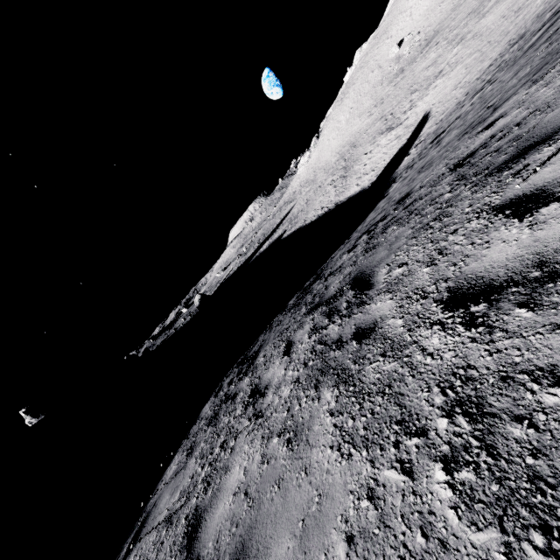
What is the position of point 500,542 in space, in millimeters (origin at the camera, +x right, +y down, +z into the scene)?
(928, 1100, 1176)

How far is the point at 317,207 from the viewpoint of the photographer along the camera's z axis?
153ft

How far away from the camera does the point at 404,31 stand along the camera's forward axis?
53688 mm

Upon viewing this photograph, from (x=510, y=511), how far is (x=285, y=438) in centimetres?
223

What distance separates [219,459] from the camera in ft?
14.2

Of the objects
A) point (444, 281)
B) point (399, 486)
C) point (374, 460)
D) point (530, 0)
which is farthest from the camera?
point (530, 0)

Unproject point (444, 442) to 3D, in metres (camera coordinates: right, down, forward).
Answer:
(0.98, 0.97, 1.67)

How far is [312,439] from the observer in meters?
2.70

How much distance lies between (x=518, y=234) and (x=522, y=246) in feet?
0.62

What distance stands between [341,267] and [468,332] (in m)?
5.36

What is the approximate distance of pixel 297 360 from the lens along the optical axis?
180 inches

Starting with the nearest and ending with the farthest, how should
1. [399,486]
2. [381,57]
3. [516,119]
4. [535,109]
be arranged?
1. [399,486]
2. [535,109]
3. [516,119]
4. [381,57]

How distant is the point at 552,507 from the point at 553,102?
186 inches

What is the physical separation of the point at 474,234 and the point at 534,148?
1.24 metres

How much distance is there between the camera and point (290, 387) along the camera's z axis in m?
3.99

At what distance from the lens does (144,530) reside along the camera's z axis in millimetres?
4707

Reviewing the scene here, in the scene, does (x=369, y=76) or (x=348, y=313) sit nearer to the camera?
(x=348, y=313)

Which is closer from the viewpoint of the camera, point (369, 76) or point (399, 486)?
point (399, 486)

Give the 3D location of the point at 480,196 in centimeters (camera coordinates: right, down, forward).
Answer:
(231, -96, 322)

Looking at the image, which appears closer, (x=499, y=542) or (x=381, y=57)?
(x=499, y=542)

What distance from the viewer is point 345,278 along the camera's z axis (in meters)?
5.83

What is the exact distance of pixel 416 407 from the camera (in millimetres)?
2010

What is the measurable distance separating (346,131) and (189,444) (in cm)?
6915
